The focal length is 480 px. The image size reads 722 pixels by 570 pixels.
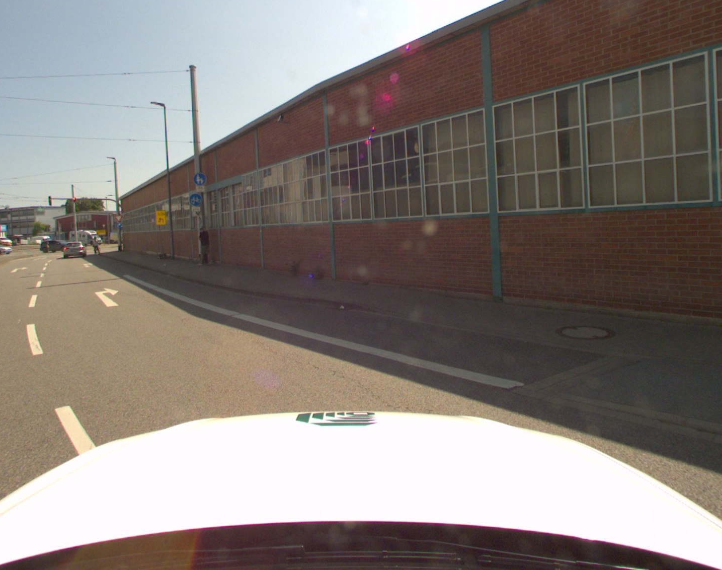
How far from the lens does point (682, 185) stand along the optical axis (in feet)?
23.1

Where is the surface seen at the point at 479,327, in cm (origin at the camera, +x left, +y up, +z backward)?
(-178, -61, -762)

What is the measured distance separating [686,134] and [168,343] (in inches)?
316

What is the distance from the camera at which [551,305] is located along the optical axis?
8400 mm

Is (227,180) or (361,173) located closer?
(361,173)

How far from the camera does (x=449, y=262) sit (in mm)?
10092

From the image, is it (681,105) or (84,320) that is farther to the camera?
(84,320)

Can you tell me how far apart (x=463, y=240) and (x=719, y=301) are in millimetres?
4138

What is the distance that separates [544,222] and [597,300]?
1484mm

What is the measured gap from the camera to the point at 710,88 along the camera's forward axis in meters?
6.37

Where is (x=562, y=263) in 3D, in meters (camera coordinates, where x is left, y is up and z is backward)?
(-3.31, 0.38, -8.28)

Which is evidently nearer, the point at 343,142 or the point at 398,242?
the point at 398,242

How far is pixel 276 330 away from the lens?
780cm

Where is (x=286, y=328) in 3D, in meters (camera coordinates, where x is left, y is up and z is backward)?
(1.25, -0.69, -8.01)

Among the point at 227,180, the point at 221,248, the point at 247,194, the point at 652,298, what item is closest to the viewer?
the point at 652,298

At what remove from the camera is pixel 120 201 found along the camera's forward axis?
49290mm

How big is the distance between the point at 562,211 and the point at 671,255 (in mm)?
1635

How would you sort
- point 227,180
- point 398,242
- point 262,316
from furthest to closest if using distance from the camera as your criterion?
1. point 227,180
2. point 398,242
3. point 262,316

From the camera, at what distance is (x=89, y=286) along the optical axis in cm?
1622

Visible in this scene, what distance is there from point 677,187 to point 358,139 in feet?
22.2

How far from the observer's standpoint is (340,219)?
12.4m

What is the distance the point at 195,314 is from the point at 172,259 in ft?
62.7

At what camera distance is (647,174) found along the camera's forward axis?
7377 mm
